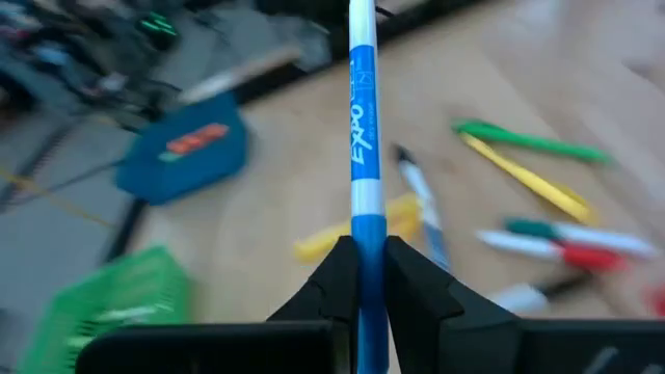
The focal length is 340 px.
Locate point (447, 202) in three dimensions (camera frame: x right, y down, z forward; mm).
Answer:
(104, 11, 314)

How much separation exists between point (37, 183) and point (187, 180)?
383.3 cm

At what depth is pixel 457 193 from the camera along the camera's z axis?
0.315m

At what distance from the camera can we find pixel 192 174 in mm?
461

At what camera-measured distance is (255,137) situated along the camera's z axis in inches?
20.59

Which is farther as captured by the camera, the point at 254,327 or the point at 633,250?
the point at 633,250

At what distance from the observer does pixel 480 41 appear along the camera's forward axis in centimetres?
45.3

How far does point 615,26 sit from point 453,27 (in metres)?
0.197

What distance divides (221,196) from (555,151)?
0.387 metres

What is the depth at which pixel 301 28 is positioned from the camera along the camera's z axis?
2.129 ft

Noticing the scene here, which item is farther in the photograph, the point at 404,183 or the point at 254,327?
the point at 404,183

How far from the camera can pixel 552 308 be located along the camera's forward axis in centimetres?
22.6

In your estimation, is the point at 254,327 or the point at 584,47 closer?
the point at 254,327

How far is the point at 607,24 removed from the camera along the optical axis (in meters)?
0.379

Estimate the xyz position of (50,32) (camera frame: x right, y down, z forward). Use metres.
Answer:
(-2.795, -1.548, 3.272)

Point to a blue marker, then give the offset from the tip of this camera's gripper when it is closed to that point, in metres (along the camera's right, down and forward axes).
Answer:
(364, 136), offset (-0.001, -0.037, 0.001)

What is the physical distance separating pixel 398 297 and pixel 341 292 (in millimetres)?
20

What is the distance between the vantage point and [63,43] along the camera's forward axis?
336.0cm
